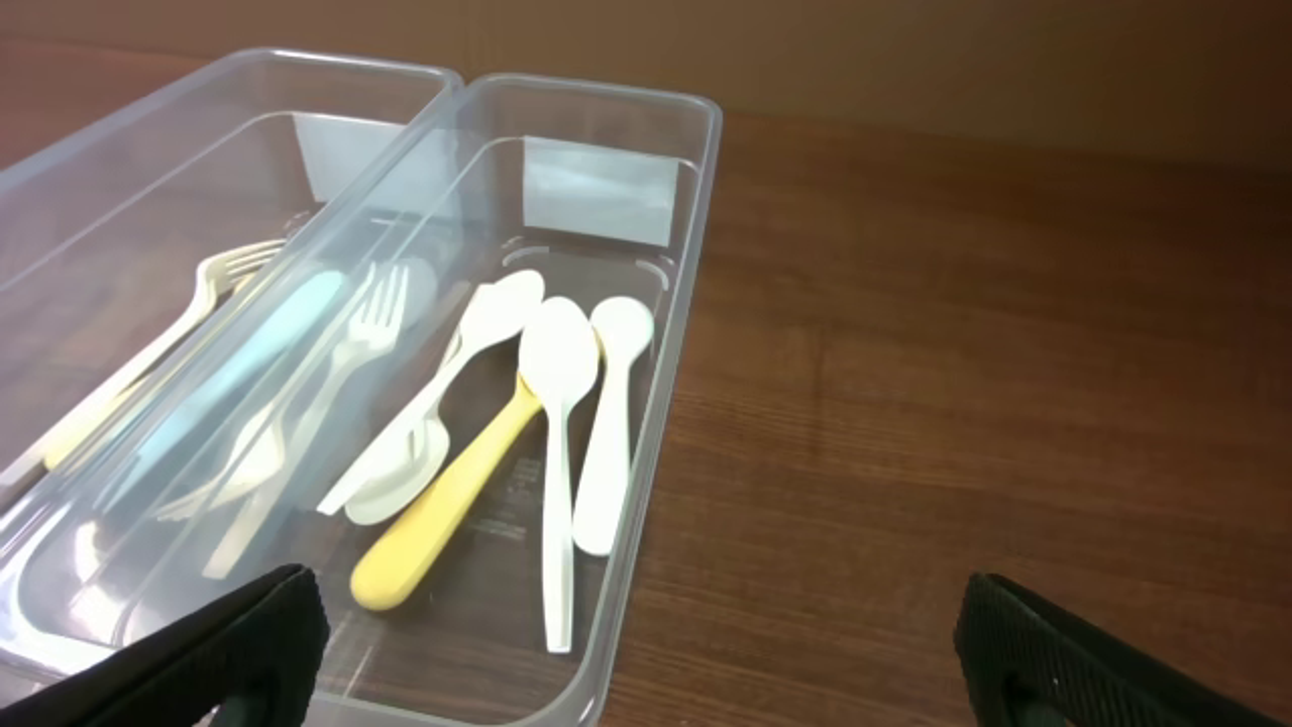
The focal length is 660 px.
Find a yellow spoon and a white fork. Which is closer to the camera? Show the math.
Yellow spoon: pixel (396, 562), depth ≈ 23.1 cm
White fork: pixel (374, 324), depth ≈ 33.5 cm
Depths: 23.1 < 33.5
Answer: yellow spoon
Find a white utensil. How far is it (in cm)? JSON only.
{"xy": [620, 316], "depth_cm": 34.9}
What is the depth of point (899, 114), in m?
0.565
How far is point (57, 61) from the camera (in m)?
0.574
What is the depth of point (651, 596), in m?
0.247
